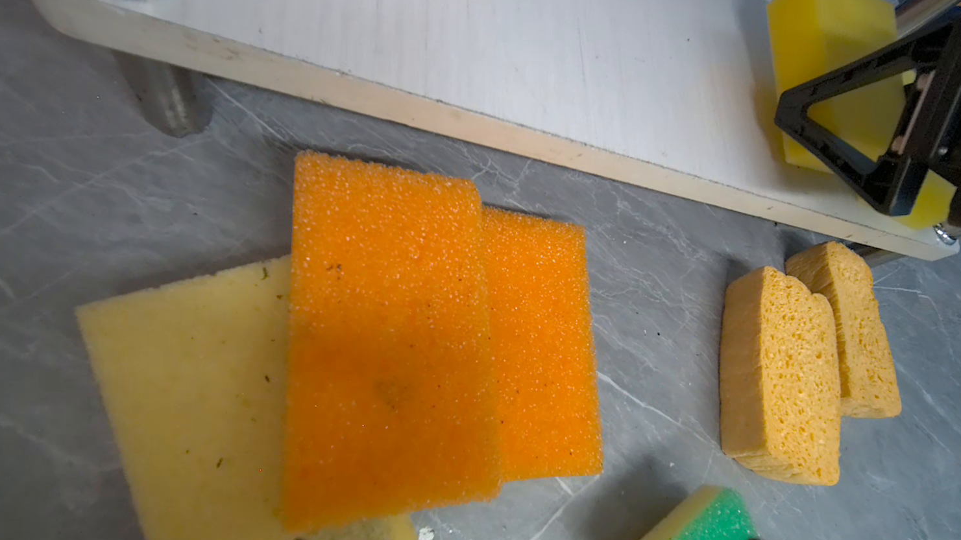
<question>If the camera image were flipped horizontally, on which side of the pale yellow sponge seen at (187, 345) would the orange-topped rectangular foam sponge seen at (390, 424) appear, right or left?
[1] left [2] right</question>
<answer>1</answer>
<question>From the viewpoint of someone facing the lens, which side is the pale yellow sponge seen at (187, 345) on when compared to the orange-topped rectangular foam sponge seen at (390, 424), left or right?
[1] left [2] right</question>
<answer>2</answer>
